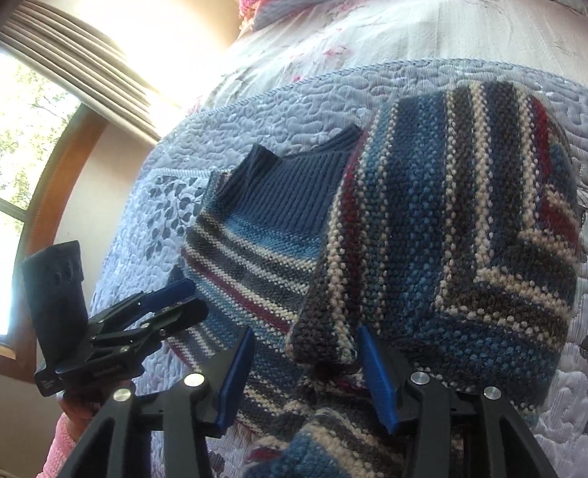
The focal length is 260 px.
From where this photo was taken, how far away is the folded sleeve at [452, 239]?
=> 100 millimetres
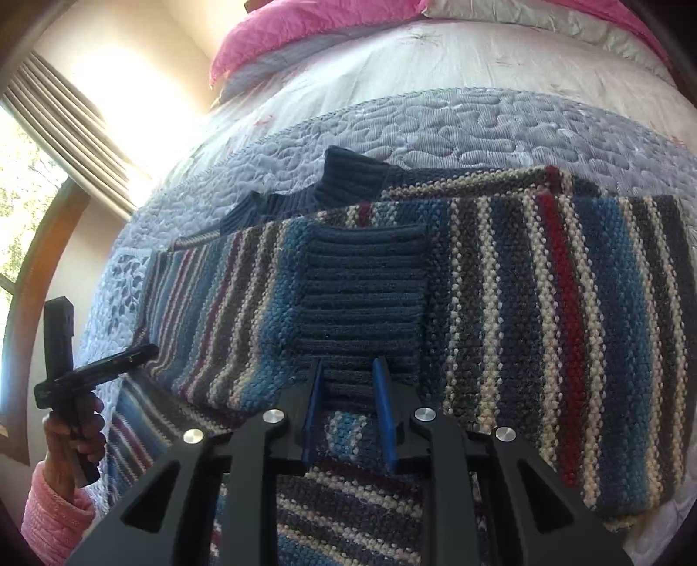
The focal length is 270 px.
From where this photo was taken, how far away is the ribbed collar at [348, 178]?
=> 177 millimetres
